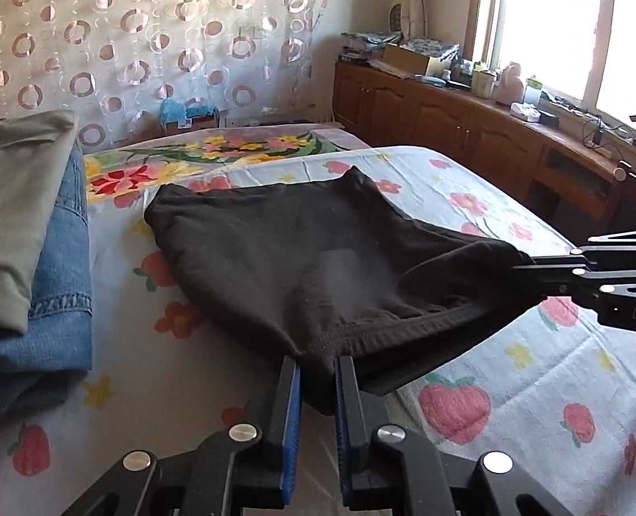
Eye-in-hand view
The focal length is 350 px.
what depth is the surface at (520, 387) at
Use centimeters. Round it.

~19 centimeters.

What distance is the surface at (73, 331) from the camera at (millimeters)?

~151 millimeters.

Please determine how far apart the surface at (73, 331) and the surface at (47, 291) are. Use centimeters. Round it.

~3 centimeters.

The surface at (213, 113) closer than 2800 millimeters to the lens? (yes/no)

Yes.

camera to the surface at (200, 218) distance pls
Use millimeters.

~270 millimeters.

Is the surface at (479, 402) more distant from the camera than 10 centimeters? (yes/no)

Yes.

